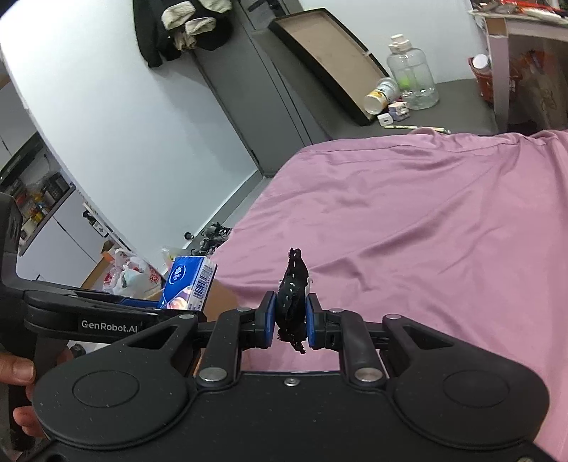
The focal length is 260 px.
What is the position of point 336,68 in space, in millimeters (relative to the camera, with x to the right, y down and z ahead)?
(137, -513, 694)

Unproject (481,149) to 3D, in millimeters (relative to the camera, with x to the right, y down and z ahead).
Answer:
(330, -149, 357)

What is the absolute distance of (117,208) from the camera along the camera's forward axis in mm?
1117

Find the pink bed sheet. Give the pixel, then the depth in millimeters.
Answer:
(426, 231), 312 millimeters

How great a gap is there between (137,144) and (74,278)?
166.5 cm

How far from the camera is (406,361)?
0.063 metres

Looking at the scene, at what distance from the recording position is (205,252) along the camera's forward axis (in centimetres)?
124.3

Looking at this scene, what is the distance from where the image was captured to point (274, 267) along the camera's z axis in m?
0.407

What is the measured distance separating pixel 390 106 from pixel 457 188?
1.408 ft

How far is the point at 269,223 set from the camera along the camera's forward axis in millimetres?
489

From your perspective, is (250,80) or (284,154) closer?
(250,80)

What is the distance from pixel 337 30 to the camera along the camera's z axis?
0.762 m

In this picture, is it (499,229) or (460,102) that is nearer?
(499,229)

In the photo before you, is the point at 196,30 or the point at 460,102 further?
the point at 196,30

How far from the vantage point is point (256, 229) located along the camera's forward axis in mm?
498

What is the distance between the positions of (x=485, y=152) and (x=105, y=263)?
8.904ft

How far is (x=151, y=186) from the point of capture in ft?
4.068

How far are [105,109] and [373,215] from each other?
52.71 inches
